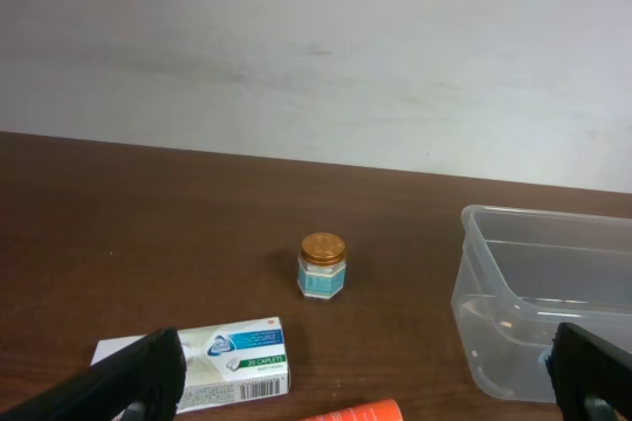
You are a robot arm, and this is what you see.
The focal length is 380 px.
To centre the container at (616, 275) by extending the frame, which side should I extend, right or left?
A. right B. left
-> A
If I crop the image to keep only what lies right of the gripper, will the jar still be in the crop?
A. no B. yes
-> A
To centre the container at (616, 275), which direction would be counterproductive to pan, left or right?
A. right B. left
-> B
